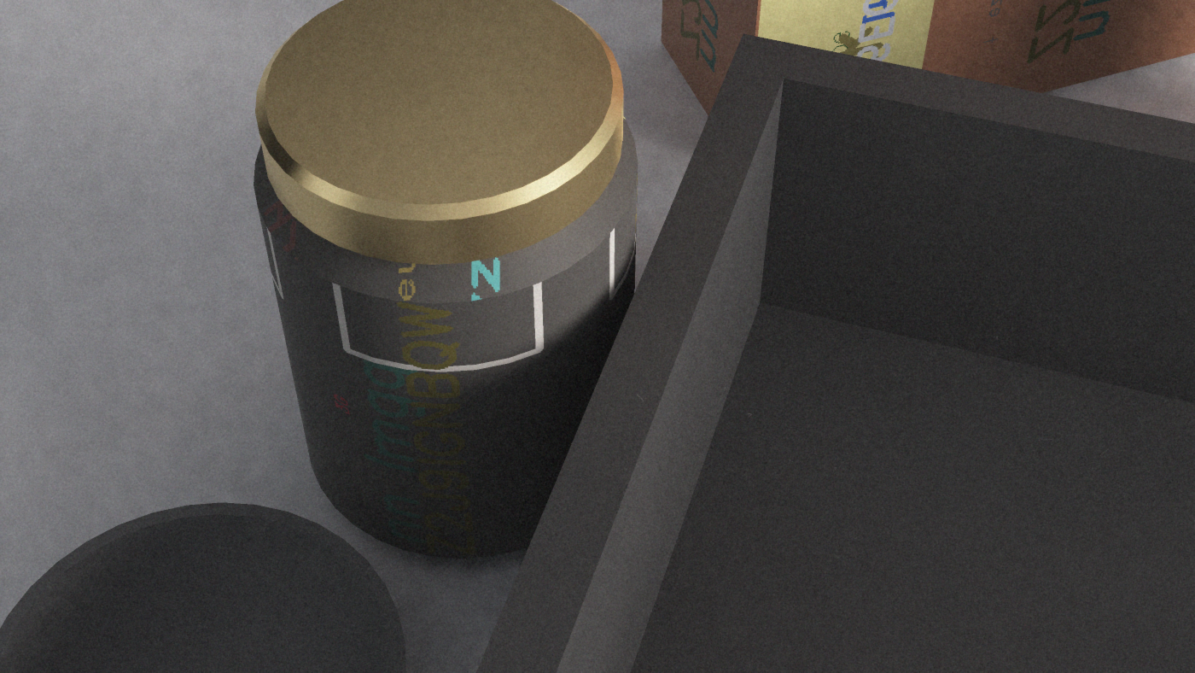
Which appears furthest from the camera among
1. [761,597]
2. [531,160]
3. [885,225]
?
[885,225]

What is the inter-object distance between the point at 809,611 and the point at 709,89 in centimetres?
16.3

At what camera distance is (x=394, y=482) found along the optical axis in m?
0.352

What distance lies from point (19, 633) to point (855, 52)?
0.248 meters

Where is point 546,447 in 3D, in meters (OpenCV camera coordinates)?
(-0.010, 0.023, 0.348)

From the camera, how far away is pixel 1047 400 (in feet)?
1.320

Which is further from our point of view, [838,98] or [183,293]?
[183,293]

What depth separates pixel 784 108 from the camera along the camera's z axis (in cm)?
37.5

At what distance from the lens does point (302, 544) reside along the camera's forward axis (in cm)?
34.9

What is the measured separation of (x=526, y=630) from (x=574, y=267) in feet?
0.236

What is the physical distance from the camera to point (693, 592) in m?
0.367

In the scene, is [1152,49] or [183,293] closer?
[183,293]

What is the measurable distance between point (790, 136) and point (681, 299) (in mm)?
72

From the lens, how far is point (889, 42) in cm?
44.3

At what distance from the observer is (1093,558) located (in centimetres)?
37.3

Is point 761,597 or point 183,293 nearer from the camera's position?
point 761,597

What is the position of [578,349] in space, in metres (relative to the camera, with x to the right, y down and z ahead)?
(-0.004, 0.003, 0.333)

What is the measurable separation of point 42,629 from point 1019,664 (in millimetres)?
200

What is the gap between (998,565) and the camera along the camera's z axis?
0.371 meters

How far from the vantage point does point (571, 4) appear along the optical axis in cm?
50.7

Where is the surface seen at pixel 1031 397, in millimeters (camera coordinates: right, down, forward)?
(103, 14, 403)

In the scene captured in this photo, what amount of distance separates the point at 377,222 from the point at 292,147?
0.075ft

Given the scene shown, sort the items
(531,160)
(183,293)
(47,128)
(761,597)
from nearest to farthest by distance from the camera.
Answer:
(531,160), (761,597), (183,293), (47,128)
